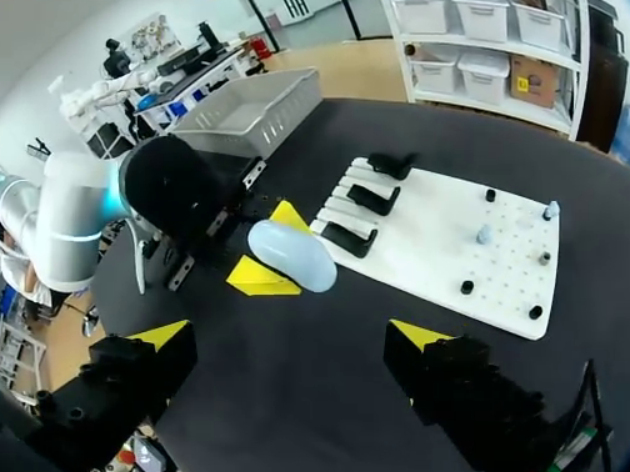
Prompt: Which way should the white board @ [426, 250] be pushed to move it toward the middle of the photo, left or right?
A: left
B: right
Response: A

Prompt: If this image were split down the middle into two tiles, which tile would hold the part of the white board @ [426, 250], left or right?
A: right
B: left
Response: A

